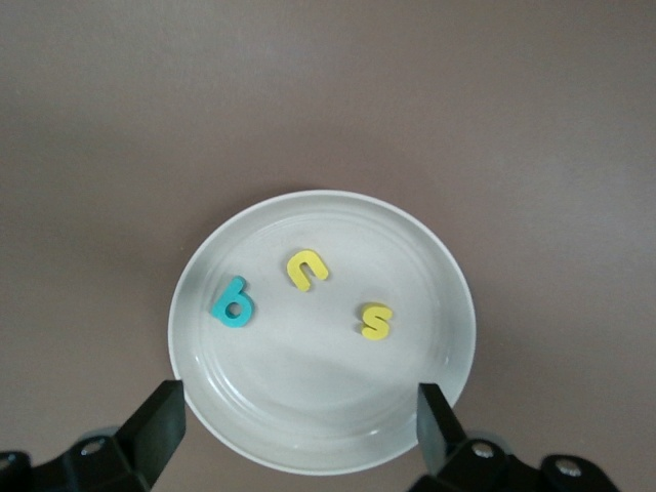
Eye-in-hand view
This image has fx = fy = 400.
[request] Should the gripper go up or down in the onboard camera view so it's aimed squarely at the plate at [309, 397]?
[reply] down
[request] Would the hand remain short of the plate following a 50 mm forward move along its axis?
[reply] Yes
